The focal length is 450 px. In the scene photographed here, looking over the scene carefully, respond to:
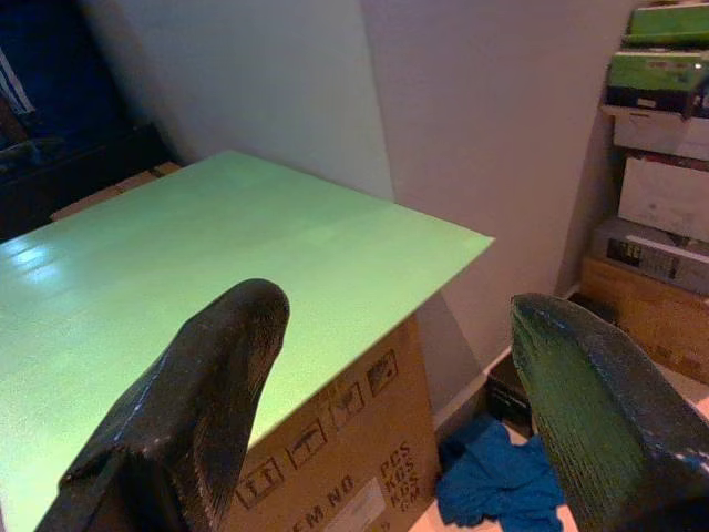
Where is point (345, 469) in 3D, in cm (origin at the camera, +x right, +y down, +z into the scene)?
(-1.7, 25.1, 55.7)

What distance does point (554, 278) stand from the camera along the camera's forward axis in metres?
0.927

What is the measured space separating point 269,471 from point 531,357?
1.413ft

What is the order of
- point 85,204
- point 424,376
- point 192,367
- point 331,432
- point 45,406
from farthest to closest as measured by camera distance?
point 85,204
point 424,376
point 331,432
point 45,406
point 192,367

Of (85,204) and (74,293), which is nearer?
(74,293)

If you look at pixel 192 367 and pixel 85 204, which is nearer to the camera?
pixel 192 367

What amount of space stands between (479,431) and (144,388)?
87.2 cm

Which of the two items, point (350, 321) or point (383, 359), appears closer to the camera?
point (350, 321)

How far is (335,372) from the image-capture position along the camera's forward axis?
1.150 feet

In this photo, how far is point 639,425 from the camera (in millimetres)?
60

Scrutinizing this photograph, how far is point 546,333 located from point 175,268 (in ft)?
1.671

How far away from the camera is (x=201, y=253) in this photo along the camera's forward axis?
1.790ft

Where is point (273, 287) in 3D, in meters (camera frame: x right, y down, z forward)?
(-0.019, 0.005, 0.101)

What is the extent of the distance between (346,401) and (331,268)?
6.05 inches

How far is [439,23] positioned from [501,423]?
2.285ft

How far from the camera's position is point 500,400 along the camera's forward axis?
2.803 feet

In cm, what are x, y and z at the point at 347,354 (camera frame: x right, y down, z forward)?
(-0.9, 7.0, 36.5)

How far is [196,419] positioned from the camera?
0.202 ft

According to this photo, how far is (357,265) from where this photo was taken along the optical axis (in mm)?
464

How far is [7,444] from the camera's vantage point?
1.161ft

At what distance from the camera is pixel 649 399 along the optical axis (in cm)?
6.3

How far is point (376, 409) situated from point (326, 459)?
3.27 inches

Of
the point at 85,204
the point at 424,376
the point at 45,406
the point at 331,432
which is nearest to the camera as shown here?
the point at 45,406
